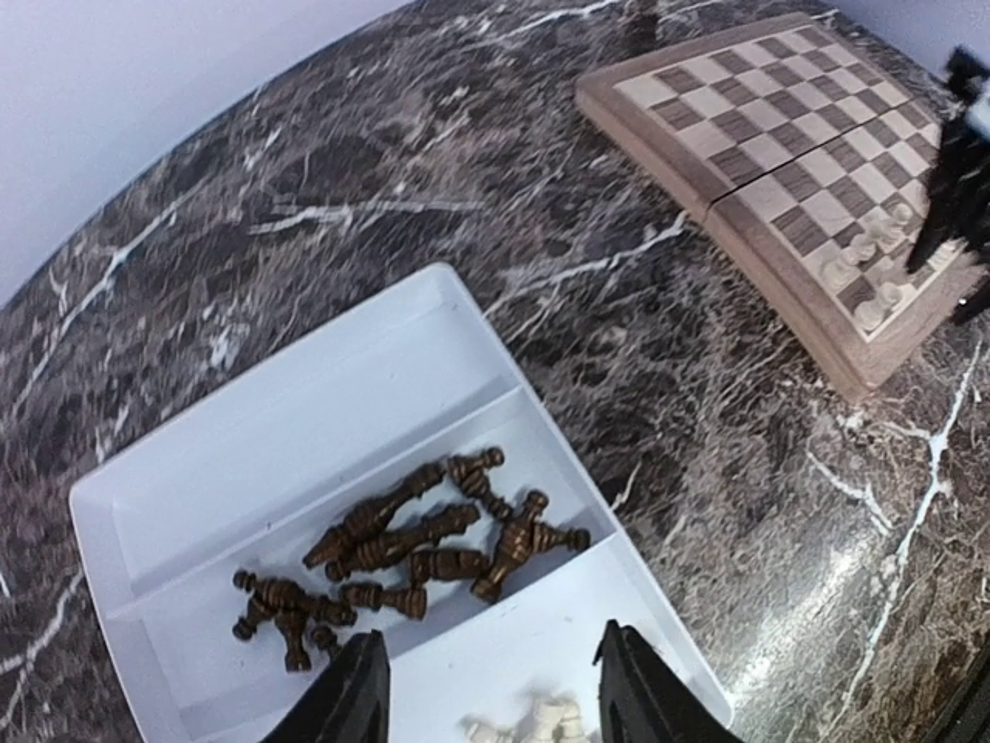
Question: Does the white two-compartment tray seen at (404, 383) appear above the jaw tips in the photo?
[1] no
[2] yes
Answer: 2

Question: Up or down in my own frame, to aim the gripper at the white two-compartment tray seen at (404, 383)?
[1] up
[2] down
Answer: 2

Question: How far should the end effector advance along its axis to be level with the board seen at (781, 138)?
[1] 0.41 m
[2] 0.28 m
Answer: 2

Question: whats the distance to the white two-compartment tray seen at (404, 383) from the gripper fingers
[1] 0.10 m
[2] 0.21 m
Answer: 2

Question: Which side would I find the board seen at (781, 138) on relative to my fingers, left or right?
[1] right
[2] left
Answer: 1

